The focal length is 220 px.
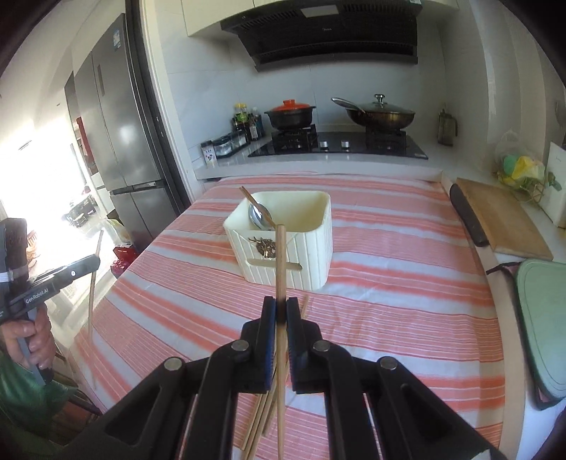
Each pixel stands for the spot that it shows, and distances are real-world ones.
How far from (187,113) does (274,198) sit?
777 millimetres

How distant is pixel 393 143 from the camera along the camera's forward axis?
2.462 ft

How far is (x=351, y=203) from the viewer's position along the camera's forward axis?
1.835 ft

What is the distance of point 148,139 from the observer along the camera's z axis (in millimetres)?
817

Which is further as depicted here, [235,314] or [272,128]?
[272,128]

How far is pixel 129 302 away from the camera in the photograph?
16.07 inches

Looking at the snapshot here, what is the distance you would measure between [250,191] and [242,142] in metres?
0.541

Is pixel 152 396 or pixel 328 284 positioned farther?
pixel 328 284

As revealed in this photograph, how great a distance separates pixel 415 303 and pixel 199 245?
1.620ft

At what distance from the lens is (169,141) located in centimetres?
78.0

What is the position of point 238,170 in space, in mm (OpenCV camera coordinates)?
(-169, -305, 850)

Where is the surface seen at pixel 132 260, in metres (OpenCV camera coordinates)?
(-1.271, 0.135, 1.577)

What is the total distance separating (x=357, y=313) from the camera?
0.313 metres

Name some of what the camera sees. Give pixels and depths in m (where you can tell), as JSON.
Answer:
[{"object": "cutting board", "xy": [502, 219]}, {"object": "cream holder", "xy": [304, 248], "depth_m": 0.305}, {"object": "spoon", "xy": [258, 216], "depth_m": 0.410}]

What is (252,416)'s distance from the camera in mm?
213

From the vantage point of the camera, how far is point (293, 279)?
359mm

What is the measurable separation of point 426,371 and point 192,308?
405 millimetres

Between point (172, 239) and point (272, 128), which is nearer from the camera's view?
point (172, 239)
